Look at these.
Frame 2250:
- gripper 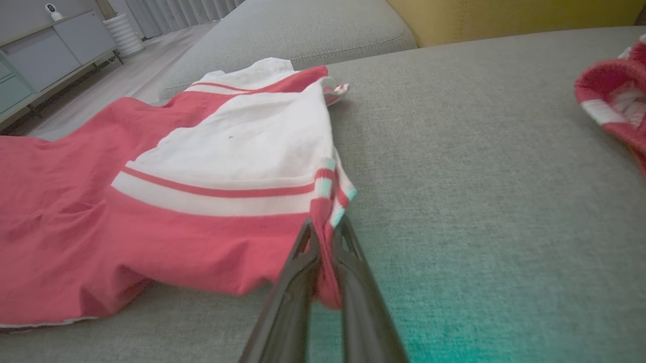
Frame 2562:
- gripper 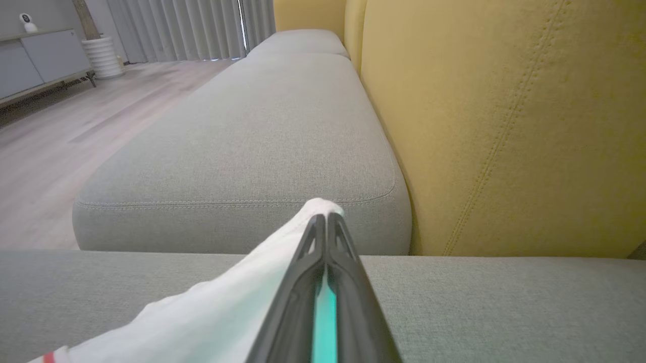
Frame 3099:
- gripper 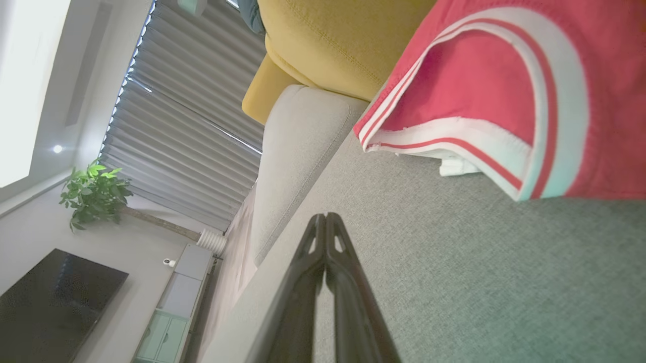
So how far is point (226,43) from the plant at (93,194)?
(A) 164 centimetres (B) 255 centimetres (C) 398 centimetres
B
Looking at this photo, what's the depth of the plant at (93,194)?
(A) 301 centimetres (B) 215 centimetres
A
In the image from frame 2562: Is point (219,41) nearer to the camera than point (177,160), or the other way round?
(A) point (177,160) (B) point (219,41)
A
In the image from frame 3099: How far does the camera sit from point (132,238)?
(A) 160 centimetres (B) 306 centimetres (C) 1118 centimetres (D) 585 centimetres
B
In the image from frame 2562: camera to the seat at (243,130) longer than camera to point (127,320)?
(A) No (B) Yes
B
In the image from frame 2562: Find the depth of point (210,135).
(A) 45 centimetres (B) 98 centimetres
A
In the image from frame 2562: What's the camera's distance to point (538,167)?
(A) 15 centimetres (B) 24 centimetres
B
